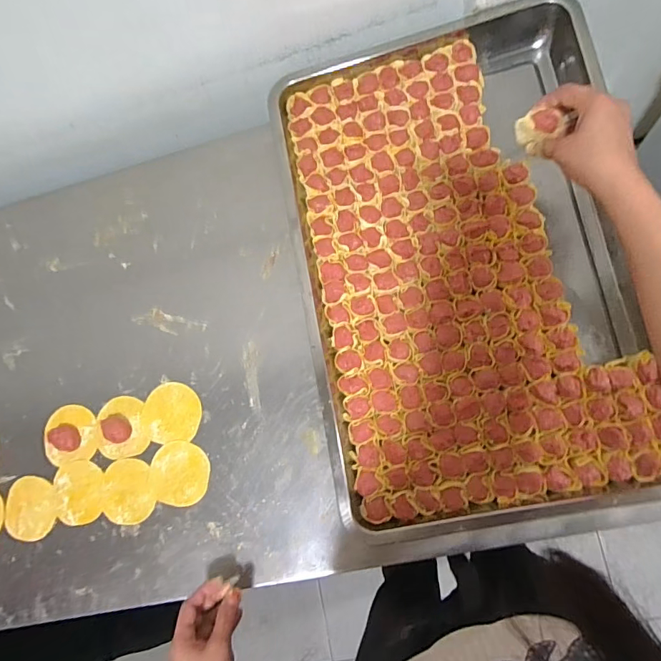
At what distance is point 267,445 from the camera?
563mm

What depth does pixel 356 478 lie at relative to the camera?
1.639ft

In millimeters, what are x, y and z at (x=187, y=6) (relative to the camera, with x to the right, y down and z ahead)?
(-174, -402, 608)

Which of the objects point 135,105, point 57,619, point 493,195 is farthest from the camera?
point 135,105

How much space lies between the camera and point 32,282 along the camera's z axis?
0.682 meters

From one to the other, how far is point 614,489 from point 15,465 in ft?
2.485

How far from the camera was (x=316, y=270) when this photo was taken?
1.850 ft

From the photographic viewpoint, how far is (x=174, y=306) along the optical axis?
628 millimetres

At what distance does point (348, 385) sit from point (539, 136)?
326 millimetres

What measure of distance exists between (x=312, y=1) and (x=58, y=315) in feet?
1.761

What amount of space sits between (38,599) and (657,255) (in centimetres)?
79.8

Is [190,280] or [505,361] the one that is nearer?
[505,361]

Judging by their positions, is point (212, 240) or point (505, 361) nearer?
point (505, 361)

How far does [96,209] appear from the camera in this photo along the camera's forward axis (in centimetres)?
67.0

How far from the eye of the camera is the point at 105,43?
2.030ft

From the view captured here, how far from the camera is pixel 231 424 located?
57.8 cm

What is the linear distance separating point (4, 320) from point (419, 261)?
23.22 inches

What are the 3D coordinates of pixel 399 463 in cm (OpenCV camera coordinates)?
(7.9, 15.2, 49.0)

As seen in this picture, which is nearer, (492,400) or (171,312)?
(492,400)

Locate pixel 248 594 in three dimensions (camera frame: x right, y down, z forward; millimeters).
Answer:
(-229, 755, 1246)

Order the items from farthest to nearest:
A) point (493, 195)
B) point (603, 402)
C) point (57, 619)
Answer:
point (57, 619) → point (493, 195) → point (603, 402)

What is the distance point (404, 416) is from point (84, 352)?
455mm

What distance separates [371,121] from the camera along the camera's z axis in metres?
0.578
